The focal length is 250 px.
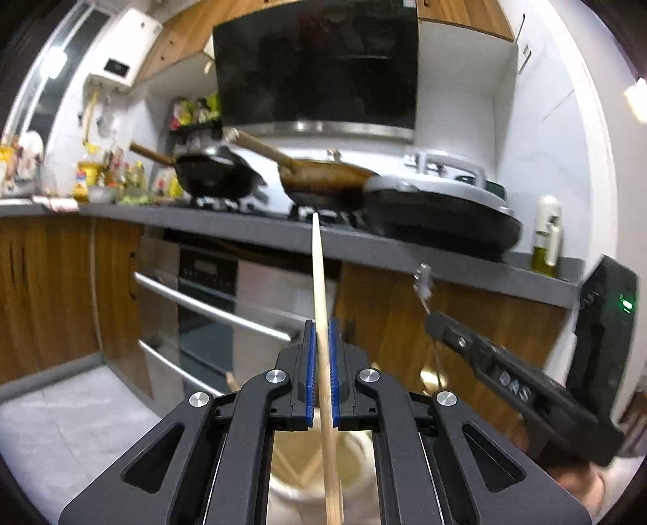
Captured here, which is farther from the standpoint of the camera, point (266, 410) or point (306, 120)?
point (306, 120)

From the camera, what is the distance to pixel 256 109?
0.934 m

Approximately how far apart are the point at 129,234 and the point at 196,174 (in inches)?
12.07

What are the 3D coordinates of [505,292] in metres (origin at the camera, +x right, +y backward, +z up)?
(0.280, -0.309, -0.039)

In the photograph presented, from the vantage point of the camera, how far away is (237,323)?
435 mm

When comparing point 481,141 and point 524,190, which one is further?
point 481,141

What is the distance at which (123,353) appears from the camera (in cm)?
70.8

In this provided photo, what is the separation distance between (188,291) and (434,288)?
0.527 metres

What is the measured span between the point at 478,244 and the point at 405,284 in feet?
0.443

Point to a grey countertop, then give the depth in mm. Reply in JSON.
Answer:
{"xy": [251, 230], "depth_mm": 427}

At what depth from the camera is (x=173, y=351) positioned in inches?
22.84

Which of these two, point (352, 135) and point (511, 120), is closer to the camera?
point (511, 120)

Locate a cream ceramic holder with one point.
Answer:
(358, 454)

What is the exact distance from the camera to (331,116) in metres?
0.871

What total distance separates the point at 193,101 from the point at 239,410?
5.231ft

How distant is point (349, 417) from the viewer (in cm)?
6.5

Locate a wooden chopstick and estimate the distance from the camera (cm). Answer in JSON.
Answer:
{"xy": [320, 275], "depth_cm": 15.5}

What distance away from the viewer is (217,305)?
0.504 m

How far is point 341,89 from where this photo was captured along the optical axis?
78.3 centimetres

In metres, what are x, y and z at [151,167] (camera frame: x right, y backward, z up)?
(-1.070, -1.187, 0.619)
